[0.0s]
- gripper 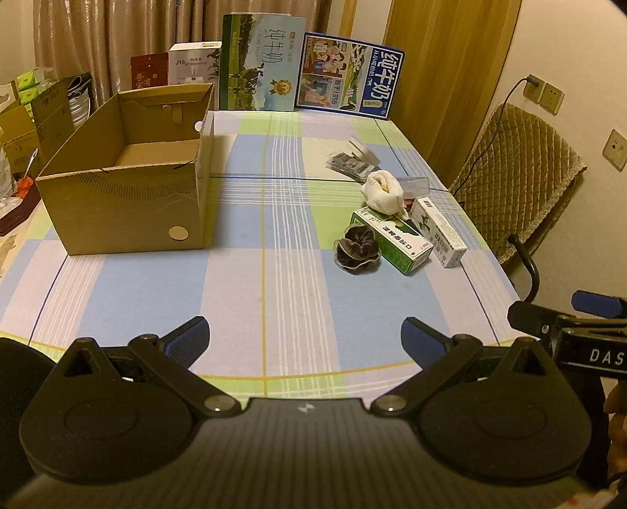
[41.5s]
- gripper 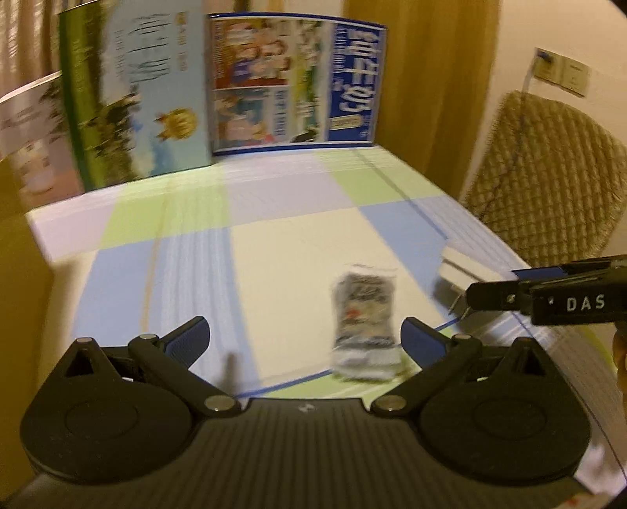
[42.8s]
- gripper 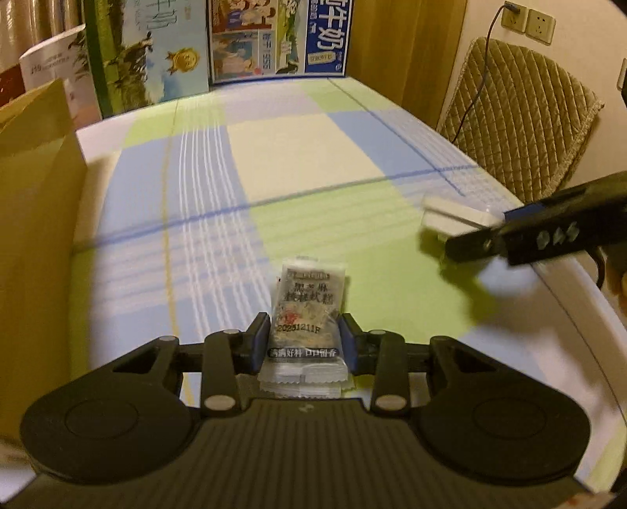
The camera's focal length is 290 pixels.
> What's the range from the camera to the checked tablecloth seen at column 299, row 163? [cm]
29.9 cm.
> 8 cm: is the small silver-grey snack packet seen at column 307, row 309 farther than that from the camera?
yes
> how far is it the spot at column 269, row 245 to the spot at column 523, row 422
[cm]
The distance is about 19.9 cm.
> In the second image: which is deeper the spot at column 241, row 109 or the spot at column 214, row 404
The spot at column 241, row 109 is deeper.
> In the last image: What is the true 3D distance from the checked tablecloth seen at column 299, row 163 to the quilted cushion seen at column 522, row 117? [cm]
Close to 65.4 cm.
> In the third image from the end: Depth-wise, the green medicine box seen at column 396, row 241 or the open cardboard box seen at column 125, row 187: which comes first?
The open cardboard box is closer to the camera.
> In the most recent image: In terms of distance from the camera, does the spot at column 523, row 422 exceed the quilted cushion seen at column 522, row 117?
no
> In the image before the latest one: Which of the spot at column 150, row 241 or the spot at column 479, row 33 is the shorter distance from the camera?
The spot at column 150, row 241, it seems.
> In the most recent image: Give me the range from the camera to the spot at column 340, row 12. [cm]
42.6 cm or so.
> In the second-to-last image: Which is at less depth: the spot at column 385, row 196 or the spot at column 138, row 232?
That's the spot at column 138, row 232.
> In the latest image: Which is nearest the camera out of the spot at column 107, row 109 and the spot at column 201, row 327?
The spot at column 201, row 327 is nearer the lens.
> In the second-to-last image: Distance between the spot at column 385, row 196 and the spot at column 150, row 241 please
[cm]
I get 27.8 cm.
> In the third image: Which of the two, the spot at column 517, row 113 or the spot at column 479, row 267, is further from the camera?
The spot at column 517, row 113, by depth.
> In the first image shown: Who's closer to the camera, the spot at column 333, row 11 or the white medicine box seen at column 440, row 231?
The white medicine box seen at column 440, row 231 sits closer.
